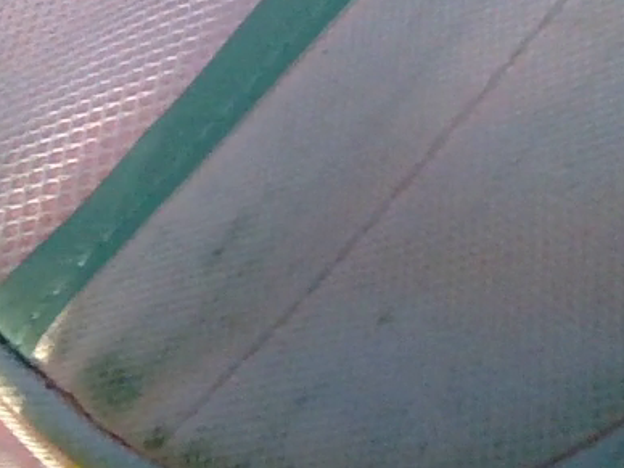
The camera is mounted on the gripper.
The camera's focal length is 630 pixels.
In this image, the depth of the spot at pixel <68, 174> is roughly 3.2 in.
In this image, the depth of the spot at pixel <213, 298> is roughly 2.9 in.
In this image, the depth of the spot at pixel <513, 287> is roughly 2.8 in.
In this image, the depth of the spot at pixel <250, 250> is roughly 3.0 in.
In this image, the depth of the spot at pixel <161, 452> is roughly 2.8 in.
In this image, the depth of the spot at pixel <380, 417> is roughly 2.7 in.
